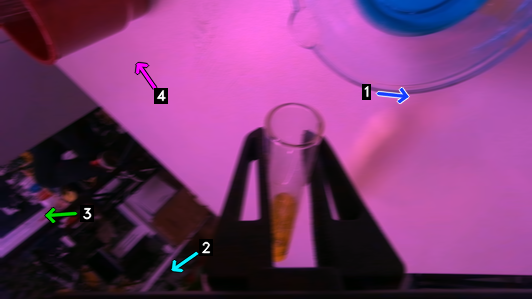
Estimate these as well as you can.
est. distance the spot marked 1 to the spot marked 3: 264 cm
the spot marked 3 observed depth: 205 cm
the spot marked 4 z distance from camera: 31 cm
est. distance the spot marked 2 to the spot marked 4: 336 cm
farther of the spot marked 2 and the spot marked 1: The spot marked 2
